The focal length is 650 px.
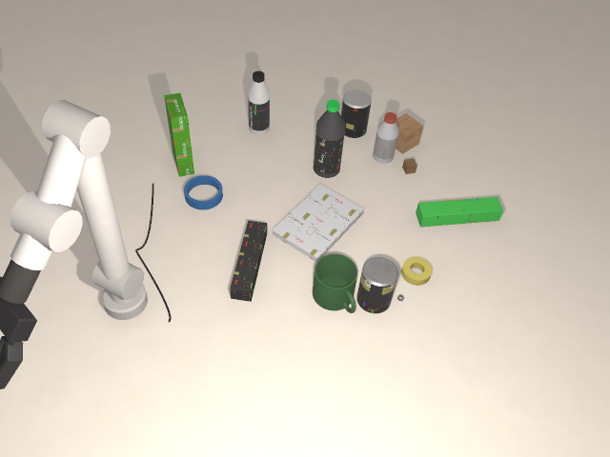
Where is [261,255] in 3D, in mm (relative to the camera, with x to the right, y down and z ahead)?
(-98, 61, 1453)

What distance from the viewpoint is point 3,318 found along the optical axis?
0.961 m

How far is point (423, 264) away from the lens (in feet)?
4.747

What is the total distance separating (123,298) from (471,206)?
823mm

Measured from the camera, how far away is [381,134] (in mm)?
1609

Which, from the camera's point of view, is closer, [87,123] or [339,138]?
[87,123]

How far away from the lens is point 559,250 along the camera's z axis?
4.970 ft

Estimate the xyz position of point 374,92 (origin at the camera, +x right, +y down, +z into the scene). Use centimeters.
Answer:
(19.9, -39.1, 186.1)

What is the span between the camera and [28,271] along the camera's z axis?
0.956 metres

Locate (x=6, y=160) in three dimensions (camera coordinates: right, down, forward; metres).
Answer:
(-0.751, -0.171, 1.619)

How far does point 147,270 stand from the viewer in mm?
1419

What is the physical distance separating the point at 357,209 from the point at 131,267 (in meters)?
0.556

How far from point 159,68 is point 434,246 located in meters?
0.967

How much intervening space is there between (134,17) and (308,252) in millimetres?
1085

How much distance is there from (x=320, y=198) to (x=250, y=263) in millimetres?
271

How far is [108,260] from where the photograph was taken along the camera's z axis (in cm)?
121.1

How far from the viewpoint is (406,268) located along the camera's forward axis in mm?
1438

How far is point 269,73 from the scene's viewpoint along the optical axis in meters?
1.895

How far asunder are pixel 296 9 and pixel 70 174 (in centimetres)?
136.7
